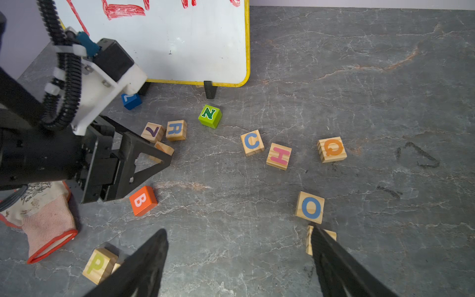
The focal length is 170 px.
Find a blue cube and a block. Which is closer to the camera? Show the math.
Blue cube: pixel (131, 100), depth ≈ 32.1 cm
Block: pixel (330, 146), depth ≈ 23.6 cm
Compare the depths: 23.6 < 32.1
Closer to the camera: block
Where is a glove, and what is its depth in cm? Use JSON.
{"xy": [40, 213], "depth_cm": 26.2}
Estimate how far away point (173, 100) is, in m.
0.325
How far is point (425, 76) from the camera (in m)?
0.271
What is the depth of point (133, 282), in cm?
7.0
